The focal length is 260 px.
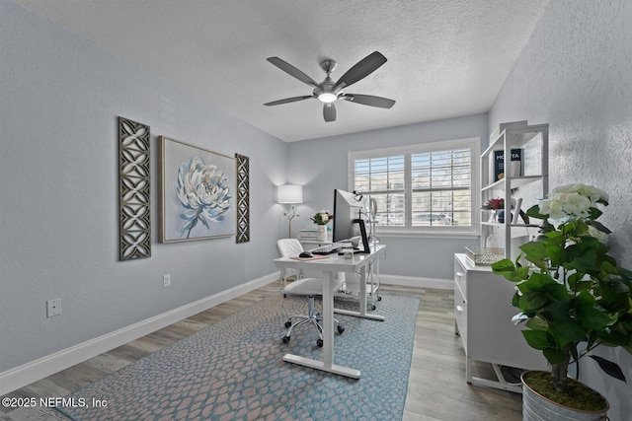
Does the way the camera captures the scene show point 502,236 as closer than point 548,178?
No

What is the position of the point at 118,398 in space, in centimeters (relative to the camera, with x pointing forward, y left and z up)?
(163, 123, -117)

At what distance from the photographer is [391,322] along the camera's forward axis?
2695mm

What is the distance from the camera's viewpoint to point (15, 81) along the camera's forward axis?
5.74ft

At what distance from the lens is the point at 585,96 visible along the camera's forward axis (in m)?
1.33

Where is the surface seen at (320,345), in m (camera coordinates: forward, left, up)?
(2.21, -0.04, -1.14)

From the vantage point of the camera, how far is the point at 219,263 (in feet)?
11.2

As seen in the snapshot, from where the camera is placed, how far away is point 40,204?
187 cm

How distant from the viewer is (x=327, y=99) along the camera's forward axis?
2447 mm

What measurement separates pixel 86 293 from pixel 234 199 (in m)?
1.88

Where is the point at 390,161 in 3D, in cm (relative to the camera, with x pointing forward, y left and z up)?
(426, -121, 80)

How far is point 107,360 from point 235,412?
131cm

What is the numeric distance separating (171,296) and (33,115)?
1.89 metres

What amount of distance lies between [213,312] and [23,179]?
2.08m

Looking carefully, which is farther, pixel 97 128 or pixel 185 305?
pixel 185 305

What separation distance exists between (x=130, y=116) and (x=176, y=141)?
45 centimetres

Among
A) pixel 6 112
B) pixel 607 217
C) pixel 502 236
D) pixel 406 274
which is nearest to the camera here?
pixel 607 217

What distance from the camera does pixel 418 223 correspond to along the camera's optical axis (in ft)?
13.3

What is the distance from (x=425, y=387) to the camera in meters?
1.71

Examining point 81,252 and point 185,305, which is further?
point 185,305

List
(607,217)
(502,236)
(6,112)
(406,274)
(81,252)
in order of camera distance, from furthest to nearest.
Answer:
(406,274) > (502,236) > (81,252) > (6,112) > (607,217)

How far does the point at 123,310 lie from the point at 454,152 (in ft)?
14.4

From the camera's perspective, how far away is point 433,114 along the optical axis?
3701 mm
